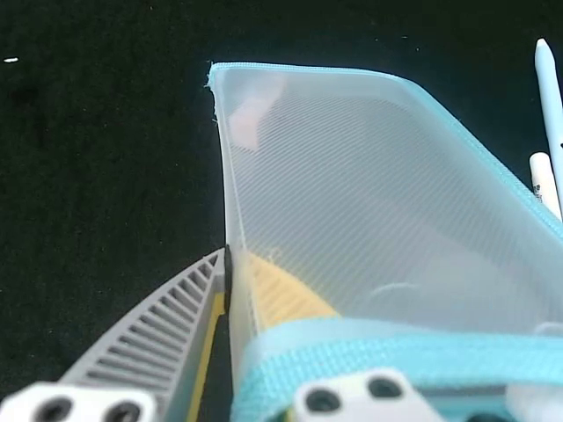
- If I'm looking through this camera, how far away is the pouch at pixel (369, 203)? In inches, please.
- 8.4 inches
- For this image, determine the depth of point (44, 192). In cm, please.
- 23.9 centimeters
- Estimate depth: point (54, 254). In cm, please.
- 23.7 centimeters
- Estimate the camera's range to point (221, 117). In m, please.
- 0.236 meters
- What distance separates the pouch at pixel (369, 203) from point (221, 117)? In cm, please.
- 9.9 centimeters
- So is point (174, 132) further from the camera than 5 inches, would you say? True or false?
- true
